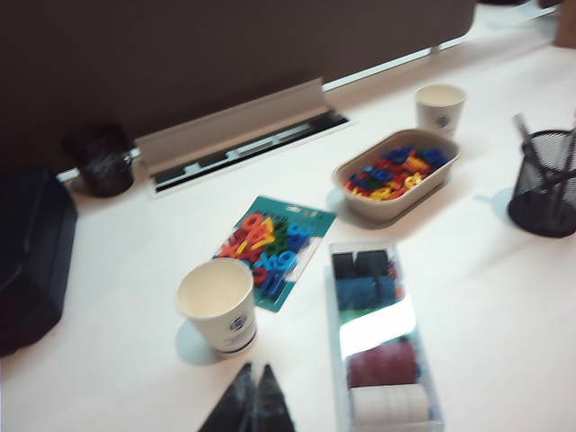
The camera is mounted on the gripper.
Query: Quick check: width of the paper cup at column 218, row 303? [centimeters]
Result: About 7.1 cm.
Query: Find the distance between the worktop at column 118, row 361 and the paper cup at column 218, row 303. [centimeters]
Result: About 12.2 cm.
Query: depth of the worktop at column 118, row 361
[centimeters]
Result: About 44.1 cm.
